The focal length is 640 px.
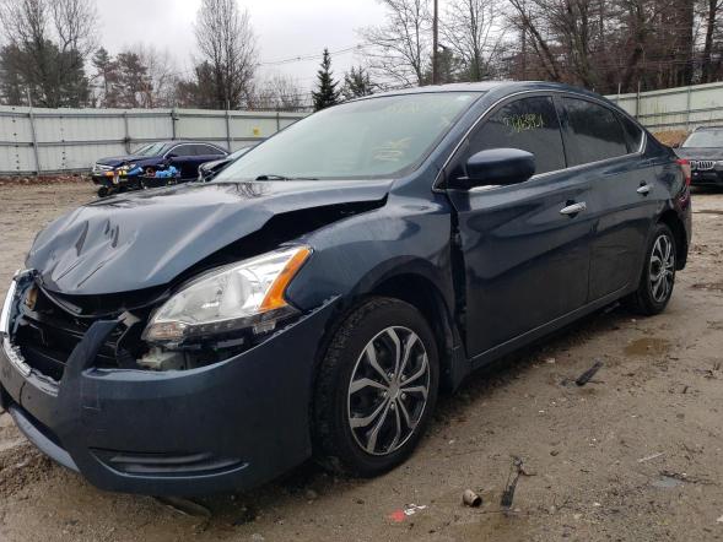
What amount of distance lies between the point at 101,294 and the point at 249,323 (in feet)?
1.72

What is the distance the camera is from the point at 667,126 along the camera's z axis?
29.4m

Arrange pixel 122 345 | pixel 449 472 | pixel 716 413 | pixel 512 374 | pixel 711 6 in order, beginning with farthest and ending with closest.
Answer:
pixel 711 6, pixel 512 374, pixel 716 413, pixel 449 472, pixel 122 345

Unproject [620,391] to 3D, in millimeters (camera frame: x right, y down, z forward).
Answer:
(1366, 637, 3372)

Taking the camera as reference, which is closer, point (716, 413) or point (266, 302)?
point (266, 302)

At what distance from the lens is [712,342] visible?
13.5 feet

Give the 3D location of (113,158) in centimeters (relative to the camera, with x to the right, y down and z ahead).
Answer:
(-678, -307, 1772)

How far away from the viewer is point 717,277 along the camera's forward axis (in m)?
6.05

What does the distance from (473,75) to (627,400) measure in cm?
3527

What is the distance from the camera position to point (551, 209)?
11.3 ft

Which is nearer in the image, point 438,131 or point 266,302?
point 266,302

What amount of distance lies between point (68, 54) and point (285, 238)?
35.8m

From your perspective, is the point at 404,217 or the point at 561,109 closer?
the point at 404,217

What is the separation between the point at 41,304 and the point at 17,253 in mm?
6644

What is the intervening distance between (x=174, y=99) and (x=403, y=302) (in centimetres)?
4847

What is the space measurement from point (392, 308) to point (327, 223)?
42 cm

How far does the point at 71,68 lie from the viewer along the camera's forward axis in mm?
33133

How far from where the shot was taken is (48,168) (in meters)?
23.0

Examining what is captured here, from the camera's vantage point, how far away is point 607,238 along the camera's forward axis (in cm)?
390

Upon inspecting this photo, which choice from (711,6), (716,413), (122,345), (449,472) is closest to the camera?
(122,345)

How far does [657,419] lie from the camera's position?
3.03 m

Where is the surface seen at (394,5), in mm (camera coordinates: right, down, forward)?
(2047, -16368, 39565)

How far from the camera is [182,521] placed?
236 cm
